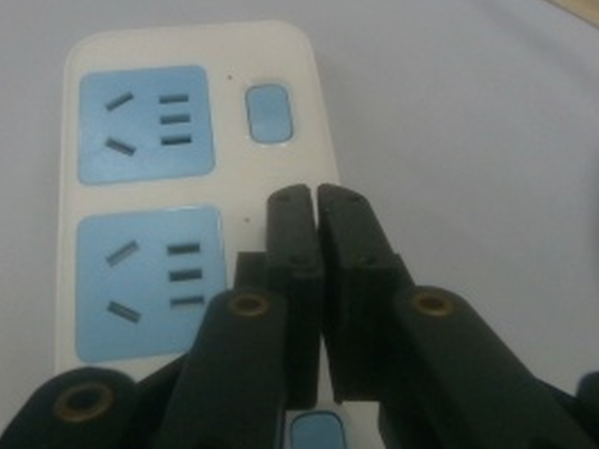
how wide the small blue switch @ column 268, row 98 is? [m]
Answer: 0.011 m
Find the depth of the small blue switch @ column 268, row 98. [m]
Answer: 0.136 m
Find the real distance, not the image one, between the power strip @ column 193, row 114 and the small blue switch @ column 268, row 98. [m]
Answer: 0.021 m
